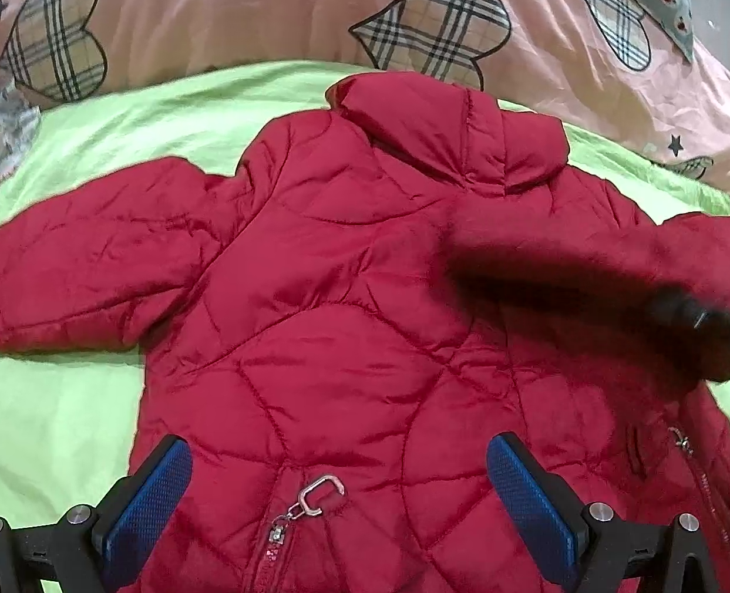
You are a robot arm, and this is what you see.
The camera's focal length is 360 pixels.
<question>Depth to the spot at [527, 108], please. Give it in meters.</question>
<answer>0.351 m from the camera.</answer>
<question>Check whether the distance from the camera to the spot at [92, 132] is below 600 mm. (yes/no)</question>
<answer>yes</answer>
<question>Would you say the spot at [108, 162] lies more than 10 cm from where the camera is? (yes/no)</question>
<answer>yes</answer>
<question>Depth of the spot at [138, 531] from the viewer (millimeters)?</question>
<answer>Around 60 mm.</answer>
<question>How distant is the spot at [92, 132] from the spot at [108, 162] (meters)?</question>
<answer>roughly 0.066 m</answer>
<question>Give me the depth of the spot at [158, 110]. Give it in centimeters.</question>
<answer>Around 28.3 cm.</answer>
